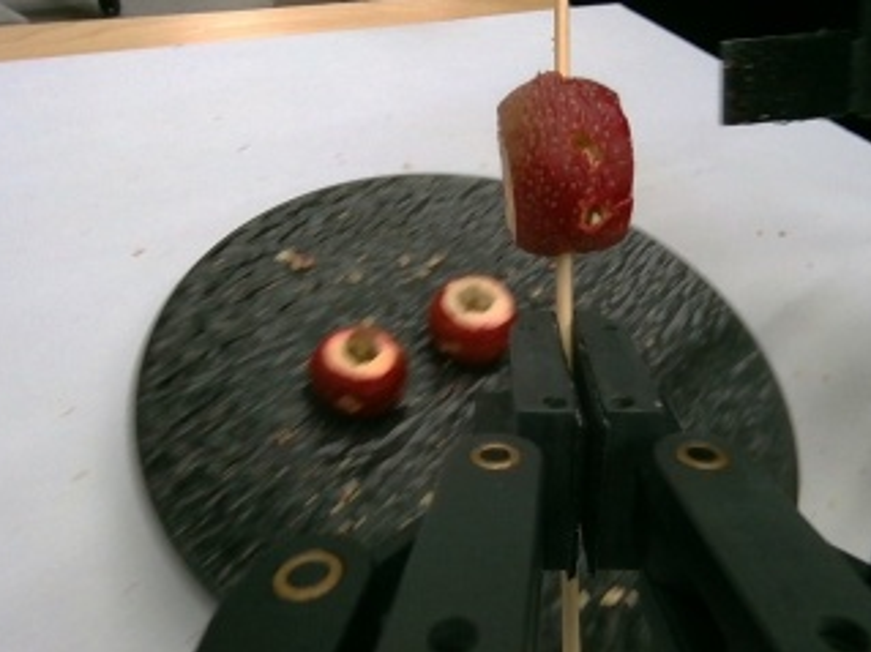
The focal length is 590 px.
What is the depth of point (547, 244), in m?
0.091
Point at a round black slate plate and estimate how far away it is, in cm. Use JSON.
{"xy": [266, 470], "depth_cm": 16.1}
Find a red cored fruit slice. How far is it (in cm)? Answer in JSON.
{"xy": [563, 129], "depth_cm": 8.5}
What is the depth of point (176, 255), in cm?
23.1
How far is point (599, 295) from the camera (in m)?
0.243
